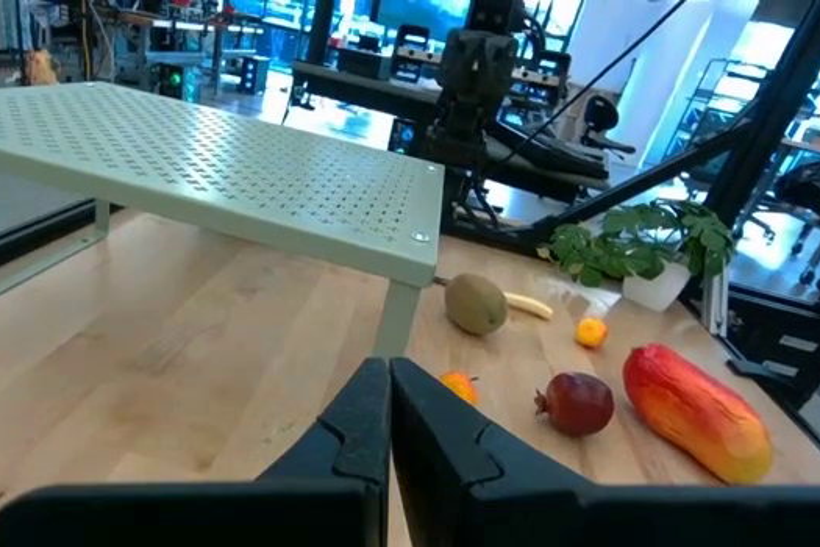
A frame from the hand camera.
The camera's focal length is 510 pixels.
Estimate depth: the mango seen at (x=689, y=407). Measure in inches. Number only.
15
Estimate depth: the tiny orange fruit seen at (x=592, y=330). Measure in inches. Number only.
20
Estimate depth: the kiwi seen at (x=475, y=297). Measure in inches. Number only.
19
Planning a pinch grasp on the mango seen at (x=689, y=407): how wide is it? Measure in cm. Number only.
6
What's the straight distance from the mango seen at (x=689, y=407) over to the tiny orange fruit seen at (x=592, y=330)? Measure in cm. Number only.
14
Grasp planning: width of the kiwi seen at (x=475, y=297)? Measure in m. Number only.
0.06
